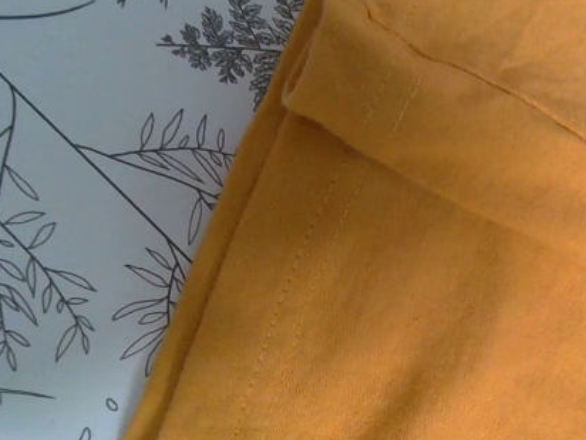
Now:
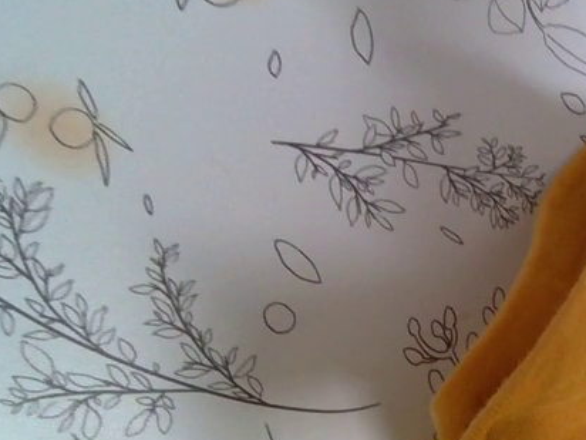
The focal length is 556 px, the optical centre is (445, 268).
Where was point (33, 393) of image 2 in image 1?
out of view
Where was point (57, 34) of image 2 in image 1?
out of view
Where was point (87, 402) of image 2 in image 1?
out of view
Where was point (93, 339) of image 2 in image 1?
out of view
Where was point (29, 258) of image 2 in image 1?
out of view
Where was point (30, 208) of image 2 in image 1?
out of view
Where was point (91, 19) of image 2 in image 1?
out of view
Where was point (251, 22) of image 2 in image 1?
out of view
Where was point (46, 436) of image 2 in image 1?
out of view
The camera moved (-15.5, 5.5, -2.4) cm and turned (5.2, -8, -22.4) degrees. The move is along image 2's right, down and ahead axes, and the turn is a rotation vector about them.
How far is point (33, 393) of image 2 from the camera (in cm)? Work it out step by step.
In image 1: out of view, so can't triangulate
Depth: about 9.5 cm
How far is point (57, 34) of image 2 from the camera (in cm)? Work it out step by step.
In image 1: out of view, so can't triangulate
Depth: about 9.2 cm
